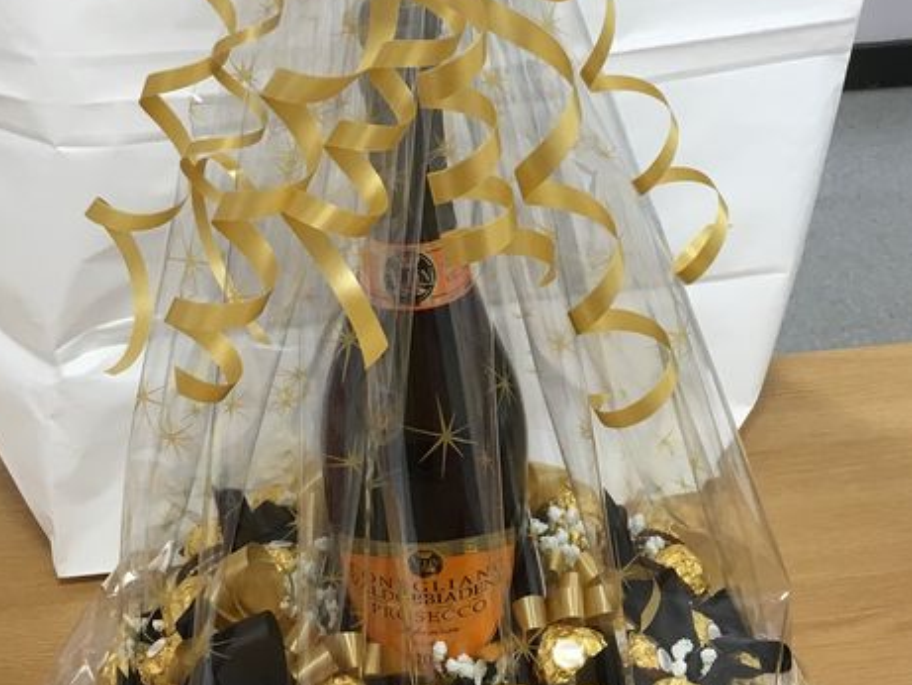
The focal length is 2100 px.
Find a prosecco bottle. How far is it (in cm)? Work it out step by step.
Position in the image: (426, 442)
Opposite edges: (422, 109), (430, 664)
Size in pixels = √((430 − 422)² + (664 − 109)²) = 555 px
Actual size ≈ 23.6 cm
Depth = focal length × actual size ÷ size in pixels = 2100 × 23.6 ÷ 555 = 89.3 cm
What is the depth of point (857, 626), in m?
1.030
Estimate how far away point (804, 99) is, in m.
1.148
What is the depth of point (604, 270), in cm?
94.9
